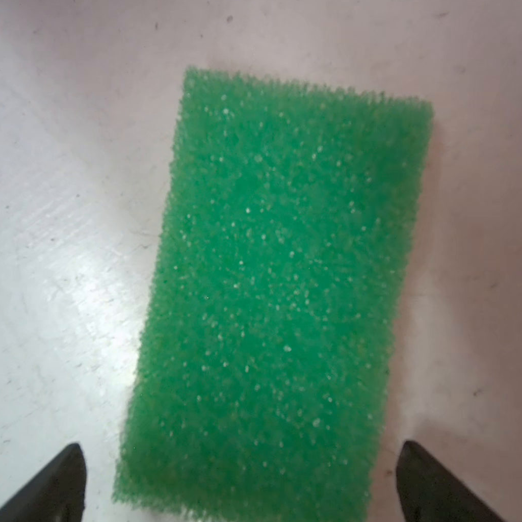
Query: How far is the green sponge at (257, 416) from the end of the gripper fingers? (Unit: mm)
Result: 16mm
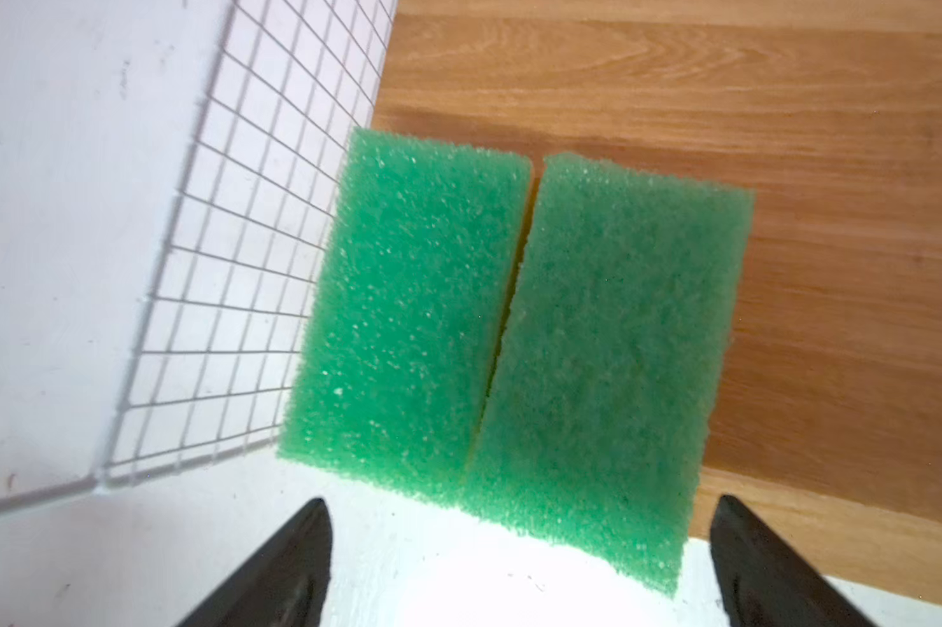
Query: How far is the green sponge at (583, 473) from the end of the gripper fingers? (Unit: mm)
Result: 44mm
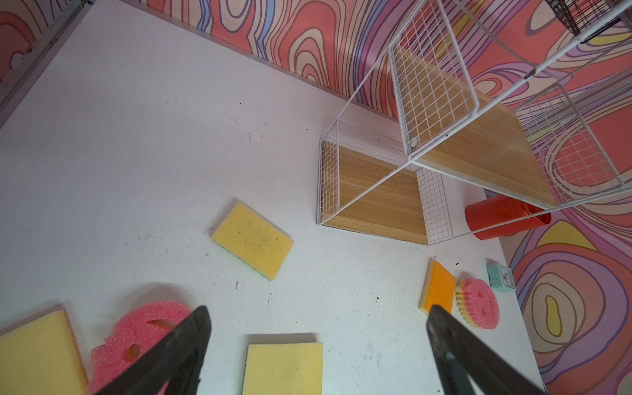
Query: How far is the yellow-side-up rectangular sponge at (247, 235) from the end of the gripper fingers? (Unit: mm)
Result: 282mm
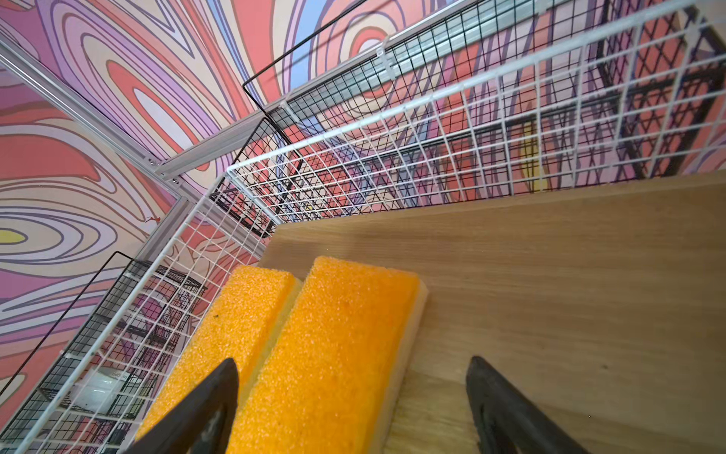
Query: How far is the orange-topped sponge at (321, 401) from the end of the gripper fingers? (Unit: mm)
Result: 31mm
